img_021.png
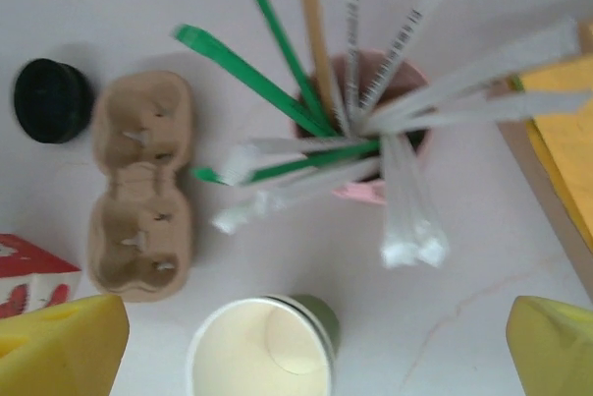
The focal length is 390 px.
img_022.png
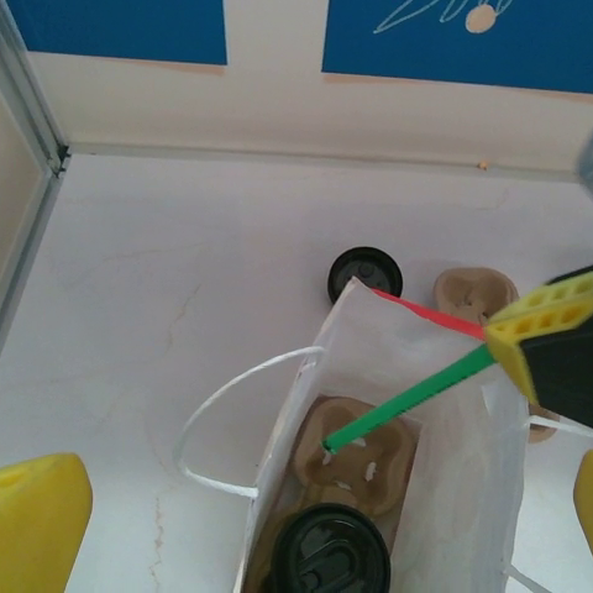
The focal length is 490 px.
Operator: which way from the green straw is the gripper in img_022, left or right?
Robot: left
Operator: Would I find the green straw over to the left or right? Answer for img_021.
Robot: left
